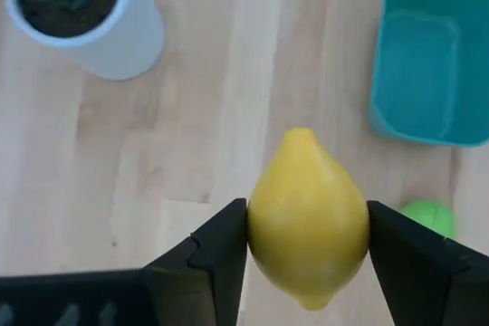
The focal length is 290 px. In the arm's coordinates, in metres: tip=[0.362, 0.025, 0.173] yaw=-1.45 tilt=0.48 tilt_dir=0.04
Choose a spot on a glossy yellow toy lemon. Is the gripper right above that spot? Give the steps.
Glossy yellow toy lemon: pixel (307, 208)
Going straight down, the gripper lands at: (313, 216)
Offset right in the image: about -0.005 m
Offset up in the image: about 0.004 m
Image right, in the arm's axes = (cos(yaw), sin(yaw)) = (cos(-1.45), sin(-1.45)) = (0.121, -0.993)
Image up, in the arm's axes = (-sin(yaw), cos(yaw)) = (0.993, 0.121)
Move = offset right * image right + offset up * image up = -0.005 * (0.121, -0.993) + 0.004 * (0.993, 0.121) = (0.003, 0.005) m
Goal = tip + move = (0.362, 0.025) + (0.003, 0.005) = (0.365, 0.030) m
Distance to move = sqrt(0.003^2 + 0.005^2) = 0.006 m
Lined up (within 0.02 m)? 0.006 < 0.02, so yes
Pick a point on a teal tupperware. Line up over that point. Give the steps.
Teal tupperware: pixel (438, 91)
Going straight down, the gripper lands at: (313, 216)
Offset right in the image: about 0.150 m
Offset up in the image: about 0.117 m
Image right, in the arm's axes = (cos(yaw), sin(yaw)) = (cos(-1.45), sin(-1.45)) = (0.121, -0.993)
Image up, in the arm's axes = (-sin(yaw), cos(yaw)) = (0.993, 0.121)
Move = offset right * image right + offset up * image up = 0.150 * (0.121, -0.993) + 0.117 * (0.993, 0.121) = (0.134, -0.135) m
Goal = tip + move = (0.362, 0.025) + (0.134, -0.135) = (0.496, -0.110) m
Distance to move = sqrt(0.134^2 + (-0.135)^2) = 0.190 m
Already lined up (within 0.02 m)? 0.190 >= 0.02, so no
